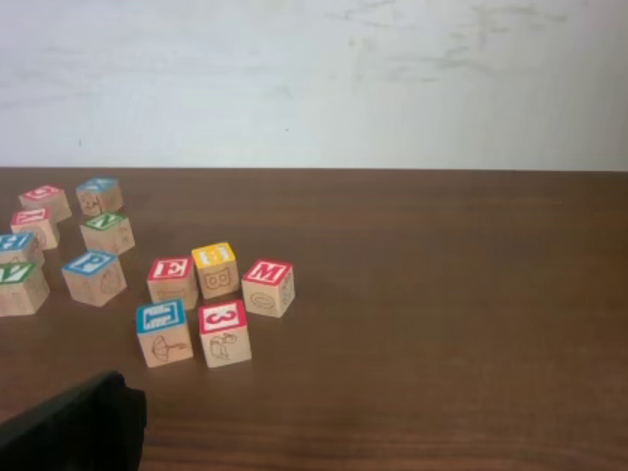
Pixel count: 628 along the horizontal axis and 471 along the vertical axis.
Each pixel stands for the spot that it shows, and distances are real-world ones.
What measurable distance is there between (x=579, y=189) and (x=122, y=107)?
1.856 feet

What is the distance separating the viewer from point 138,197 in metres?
0.580

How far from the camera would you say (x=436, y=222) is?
498 mm

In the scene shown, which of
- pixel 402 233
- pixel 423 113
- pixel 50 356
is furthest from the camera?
pixel 423 113

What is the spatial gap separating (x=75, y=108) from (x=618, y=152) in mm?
682

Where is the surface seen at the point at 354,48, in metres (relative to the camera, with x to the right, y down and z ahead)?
(0.047, -0.214, 0.551)

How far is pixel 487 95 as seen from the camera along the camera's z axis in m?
0.560

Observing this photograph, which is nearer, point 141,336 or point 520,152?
point 141,336

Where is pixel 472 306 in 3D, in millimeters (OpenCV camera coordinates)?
(128, 57, 380)

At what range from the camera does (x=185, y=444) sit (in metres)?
0.291

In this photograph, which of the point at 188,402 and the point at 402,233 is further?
the point at 402,233

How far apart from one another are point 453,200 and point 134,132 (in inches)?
15.96

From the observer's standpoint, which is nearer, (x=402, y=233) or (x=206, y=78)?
(x=402, y=233)

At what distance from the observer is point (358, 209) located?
530 mm

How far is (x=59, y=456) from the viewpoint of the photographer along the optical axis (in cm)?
7.6

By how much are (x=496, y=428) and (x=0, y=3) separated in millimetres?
655

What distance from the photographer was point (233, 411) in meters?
0.309

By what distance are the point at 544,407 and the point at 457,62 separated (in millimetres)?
400

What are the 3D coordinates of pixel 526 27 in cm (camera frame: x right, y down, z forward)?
(24.0, -23.4, 51.7)

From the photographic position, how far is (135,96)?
0.611 m

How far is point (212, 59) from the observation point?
1.891ft

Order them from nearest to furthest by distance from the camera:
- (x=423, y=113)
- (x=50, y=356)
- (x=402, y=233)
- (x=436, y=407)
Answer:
(x=436, y=407), (x=50, y=356), (x=402, y=233), (x=423, y=113)

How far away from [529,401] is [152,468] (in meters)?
0.226
